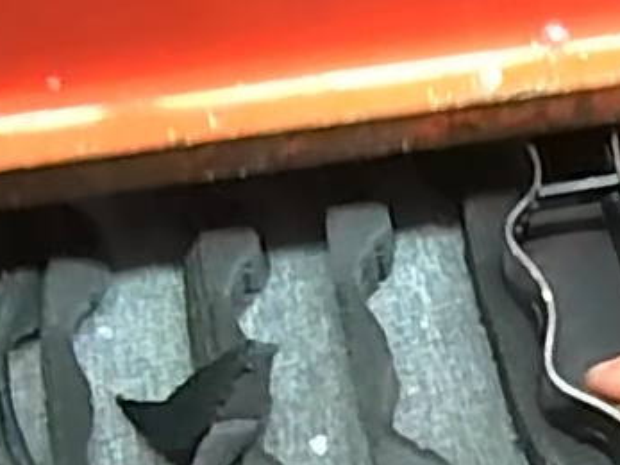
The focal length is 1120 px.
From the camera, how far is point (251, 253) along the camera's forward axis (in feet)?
1.443

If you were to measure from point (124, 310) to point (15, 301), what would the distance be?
0.043 m

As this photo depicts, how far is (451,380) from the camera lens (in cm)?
43.1

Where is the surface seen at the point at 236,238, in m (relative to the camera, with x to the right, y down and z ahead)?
(-0.029, 0.002, 0.440)

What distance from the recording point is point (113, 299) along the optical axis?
455mm

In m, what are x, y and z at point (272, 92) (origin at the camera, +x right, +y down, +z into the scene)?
(-0.013, -0.049, 0.388)

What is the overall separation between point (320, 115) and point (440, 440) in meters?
0.130

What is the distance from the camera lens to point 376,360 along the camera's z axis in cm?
41.0

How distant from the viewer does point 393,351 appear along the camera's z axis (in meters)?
0.437

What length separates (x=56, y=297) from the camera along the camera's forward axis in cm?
43.9

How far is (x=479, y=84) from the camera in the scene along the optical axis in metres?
0.391

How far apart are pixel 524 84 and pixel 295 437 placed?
6.07 inches

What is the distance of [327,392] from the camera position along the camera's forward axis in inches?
16.96

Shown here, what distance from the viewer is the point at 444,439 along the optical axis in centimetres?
41.9

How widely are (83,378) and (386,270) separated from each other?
12.5cm

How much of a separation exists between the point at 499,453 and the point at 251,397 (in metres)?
0.097

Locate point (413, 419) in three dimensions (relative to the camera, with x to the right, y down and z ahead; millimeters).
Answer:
(39, 70, 422)
